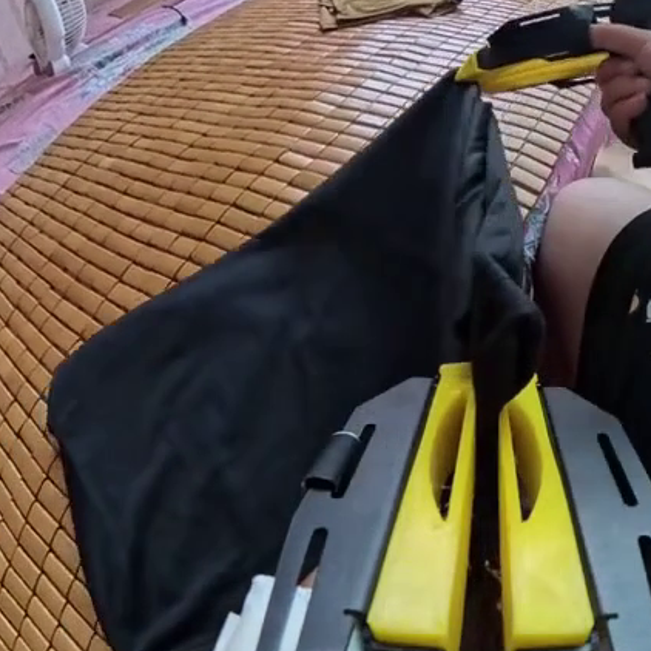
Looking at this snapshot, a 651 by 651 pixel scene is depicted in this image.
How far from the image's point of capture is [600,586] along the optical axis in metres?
0.050

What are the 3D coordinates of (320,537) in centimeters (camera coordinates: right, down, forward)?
(-0.3, 3.9, 7.6)

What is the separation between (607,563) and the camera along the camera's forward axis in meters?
0.053

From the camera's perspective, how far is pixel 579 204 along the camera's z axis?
0.352 m

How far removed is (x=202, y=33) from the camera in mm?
824

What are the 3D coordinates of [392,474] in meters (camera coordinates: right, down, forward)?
(0.012, 0.029, 0.083)

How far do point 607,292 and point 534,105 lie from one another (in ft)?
1.017

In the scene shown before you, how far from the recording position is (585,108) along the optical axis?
449 millimetres

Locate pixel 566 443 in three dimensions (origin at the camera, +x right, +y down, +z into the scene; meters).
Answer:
(0.049, 0.025, 0.078)

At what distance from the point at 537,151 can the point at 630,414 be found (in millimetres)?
319

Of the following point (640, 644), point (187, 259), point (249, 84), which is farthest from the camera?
point (249, 84)

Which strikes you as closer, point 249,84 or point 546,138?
point 546,138

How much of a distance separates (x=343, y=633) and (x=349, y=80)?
2.072 ft

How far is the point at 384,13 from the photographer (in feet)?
2.168

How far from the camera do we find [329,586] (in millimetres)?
65

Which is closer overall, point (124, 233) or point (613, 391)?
point (613, 391)

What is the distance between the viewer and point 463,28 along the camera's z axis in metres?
0.597

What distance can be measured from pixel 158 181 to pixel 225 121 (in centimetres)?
12.5

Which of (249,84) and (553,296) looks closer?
(553,296)

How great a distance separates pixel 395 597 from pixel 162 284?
1.439ft

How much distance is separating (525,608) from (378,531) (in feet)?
0.094

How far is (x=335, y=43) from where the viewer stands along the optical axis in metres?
0.642

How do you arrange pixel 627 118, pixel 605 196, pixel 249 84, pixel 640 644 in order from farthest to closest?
pixel 249 84
pixel 605 196
pixel 627 118
pixel 640 644
